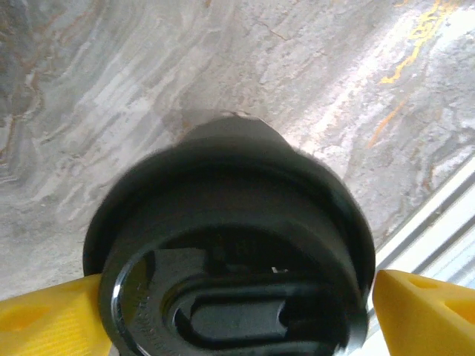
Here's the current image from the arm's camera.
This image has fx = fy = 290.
> How far is it from the fingertips to the round black plastic lid located at (223,193)? No need to be exact.
4 cm
